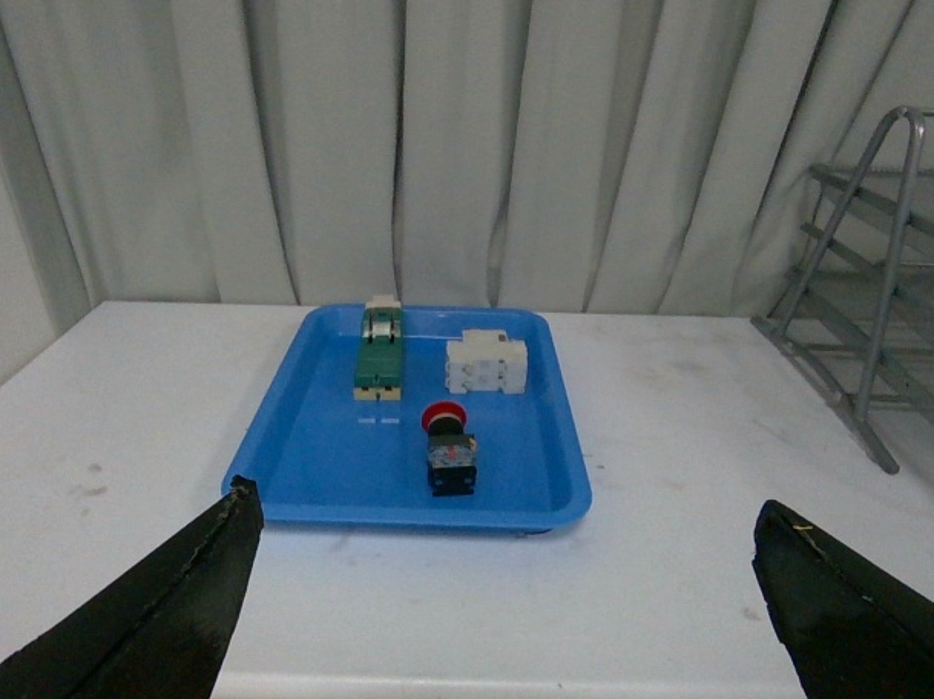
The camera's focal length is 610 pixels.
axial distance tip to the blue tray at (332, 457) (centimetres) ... 32.4
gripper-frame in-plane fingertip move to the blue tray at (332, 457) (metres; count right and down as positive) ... -0.100, 0.249
